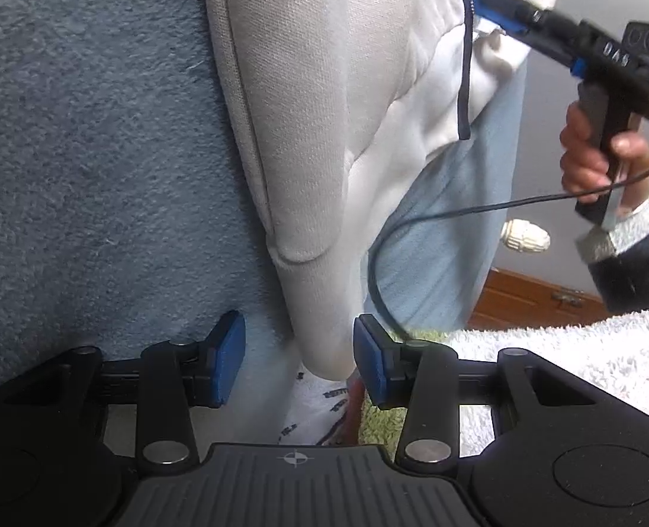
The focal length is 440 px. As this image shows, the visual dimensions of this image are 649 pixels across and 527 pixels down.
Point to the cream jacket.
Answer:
[319,79]

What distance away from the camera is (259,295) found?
0.165 meters

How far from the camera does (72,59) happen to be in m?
0.062

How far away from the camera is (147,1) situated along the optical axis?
7.1cm

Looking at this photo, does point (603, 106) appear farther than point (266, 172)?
Yes

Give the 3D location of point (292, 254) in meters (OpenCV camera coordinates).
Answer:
(-0.009, -0.003, 0.131)

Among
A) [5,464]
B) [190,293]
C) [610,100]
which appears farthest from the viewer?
[610,100]

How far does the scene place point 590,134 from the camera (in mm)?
262

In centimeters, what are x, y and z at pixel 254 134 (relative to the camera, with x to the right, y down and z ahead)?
(-1.7, -3.2, 10.6)

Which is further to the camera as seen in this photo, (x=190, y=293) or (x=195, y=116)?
(x=190, y=293)

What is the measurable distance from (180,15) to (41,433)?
8.6cm

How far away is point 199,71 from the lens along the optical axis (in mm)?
93

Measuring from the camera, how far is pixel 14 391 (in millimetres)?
71

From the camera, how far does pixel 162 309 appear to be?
118 millimetres

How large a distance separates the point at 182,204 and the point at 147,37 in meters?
0.044

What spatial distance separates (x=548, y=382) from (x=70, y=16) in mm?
118

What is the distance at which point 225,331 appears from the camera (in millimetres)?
130

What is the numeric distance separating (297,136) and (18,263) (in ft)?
0.230
